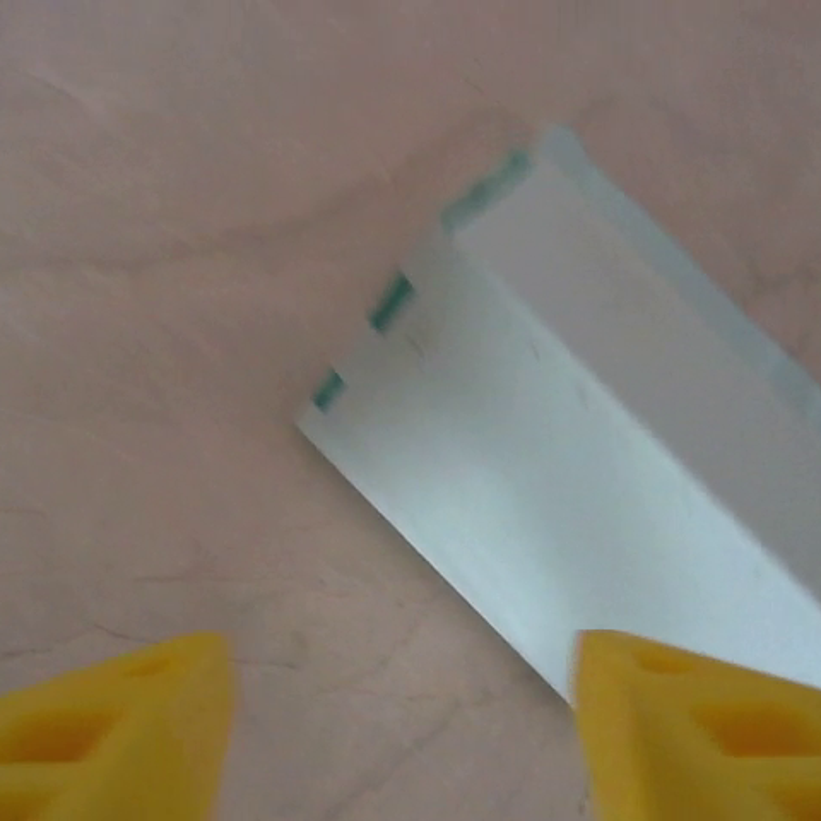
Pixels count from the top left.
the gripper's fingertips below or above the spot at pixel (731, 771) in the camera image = above
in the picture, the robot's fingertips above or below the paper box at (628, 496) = below
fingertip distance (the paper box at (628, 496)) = 7.5 cm
